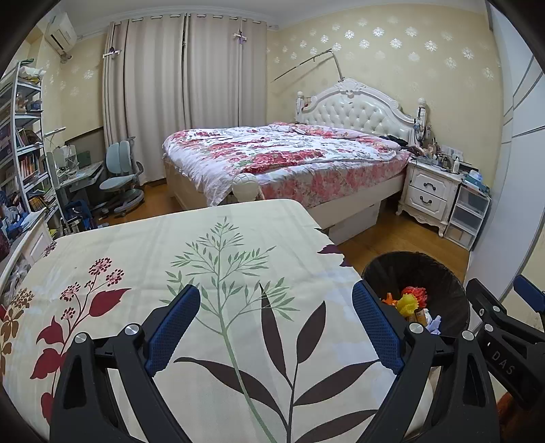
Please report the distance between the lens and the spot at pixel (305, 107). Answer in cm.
267.7 cm

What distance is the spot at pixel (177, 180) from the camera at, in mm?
1664 mm

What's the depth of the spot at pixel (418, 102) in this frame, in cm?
145.9 cm

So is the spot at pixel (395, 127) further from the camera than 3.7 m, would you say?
No

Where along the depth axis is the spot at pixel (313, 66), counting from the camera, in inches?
91.0 in

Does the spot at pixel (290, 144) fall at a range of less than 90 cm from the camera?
No

